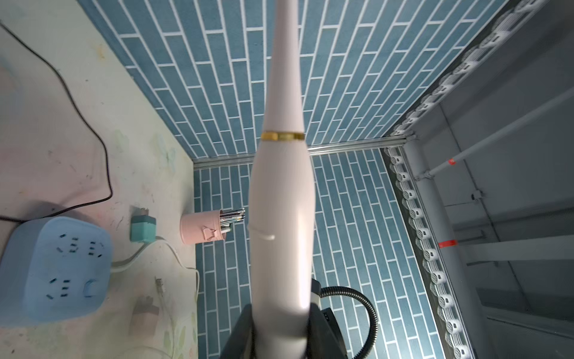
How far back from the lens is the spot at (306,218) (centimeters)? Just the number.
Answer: 6.4
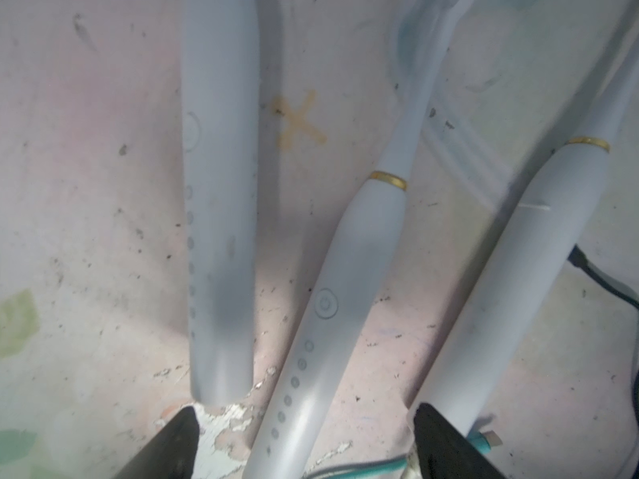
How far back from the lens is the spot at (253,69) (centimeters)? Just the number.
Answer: 8.9
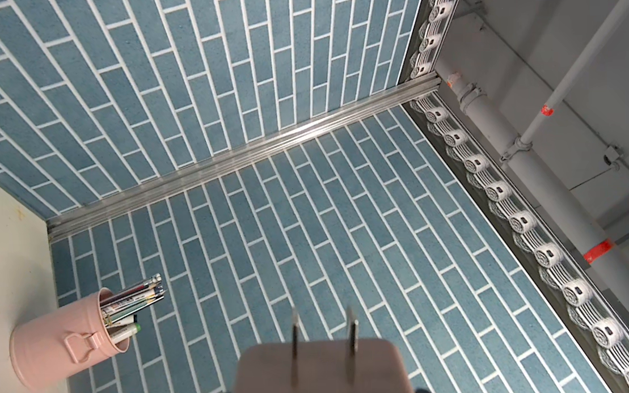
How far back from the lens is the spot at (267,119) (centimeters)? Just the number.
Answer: 82.8
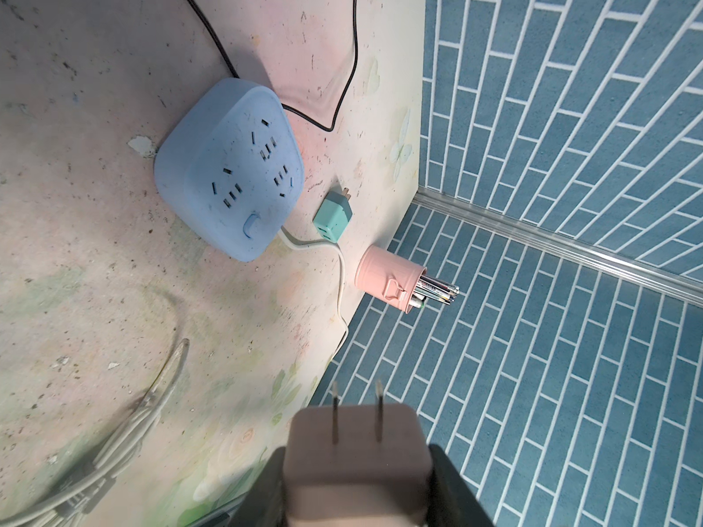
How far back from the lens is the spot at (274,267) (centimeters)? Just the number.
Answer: 32.6
